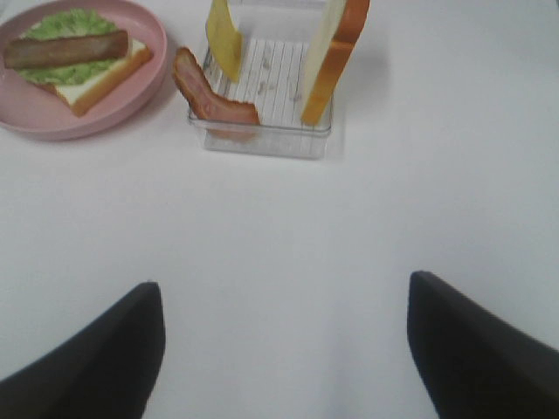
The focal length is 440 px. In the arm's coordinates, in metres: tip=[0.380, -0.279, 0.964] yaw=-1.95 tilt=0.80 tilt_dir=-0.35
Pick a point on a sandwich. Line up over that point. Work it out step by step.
Sandwich: at (74, 54)
Spot straight below the gripper: (278, 363)
Gap right in the image ≈ -0.214 m
Gap up in the image ≈ 0.304 m
Image right, in the arm's axes = (cos(yaw), sin(yaw)) = (cos(-1.95), sin(-1.95)) = (-0.370, -0.929)
Image up, in the arm's axes = (-sin(yaw), cos(yaw)) = (0.929, -0.370)
Move = gap right × image right + gap up × image up = -0.214 × (-0.370, -0.929) + 0.304 × (0.929, -0.370) = (0.362, 0.086) m
New position = tip + move = (0.380, -0.279) + (0.362, 0.086) = (0.742, -0.193) m
Length of the move = √(0.362² + 0.086²) = 0.372 m
Lined up before moving (within 0.02 m)? 0.372 ≥ 0.02, so no
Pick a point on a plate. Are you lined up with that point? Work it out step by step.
Plate: at (31, 111)
Spot straight below the gripper: (278, 363)
Gap right in the image ≈ -0.254 m
Gap up in the image ≈ 0.245 m
Image right, in the arm's axes = (cos(yaw), sin(yaw)) = (cos(-1.95), sin(-1.95)) = (-0.370, -0.929)
Image up, in the arm's axes = (-sin(yaw), cos(yaw)) = (0.929, -0.370)
Move = gap right × image right + gap up × image up = -0.254 × (-0.370, -0.929) + 0.245 × (0.929, -0.370) = (0.322, 0.145) m
New position = tip + move = (0.380, -0.279) + (0.322, 0.145) = (0.702, -0.134) m
Length of the move = √(0.322² + 0.145²) = 0.353 m
Lined up (within 0.02 m)? 0.353 ≥ 0.02, so no
